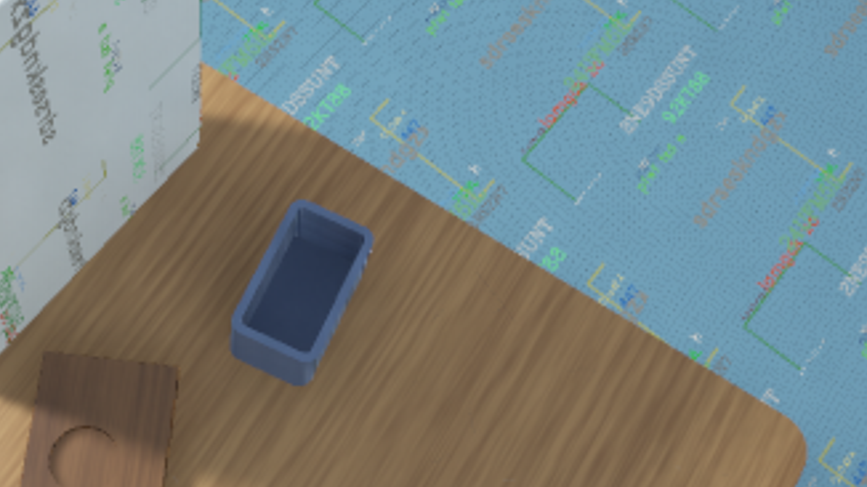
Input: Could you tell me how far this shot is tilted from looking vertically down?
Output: 27°
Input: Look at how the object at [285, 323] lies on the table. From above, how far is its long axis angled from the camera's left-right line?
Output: 68°
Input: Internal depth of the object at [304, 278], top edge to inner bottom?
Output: 1.2 in
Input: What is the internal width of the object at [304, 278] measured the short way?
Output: 1.3 in
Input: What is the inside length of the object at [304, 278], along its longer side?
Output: 2.4 in
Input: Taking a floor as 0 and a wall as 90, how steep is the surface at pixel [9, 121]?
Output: 90°
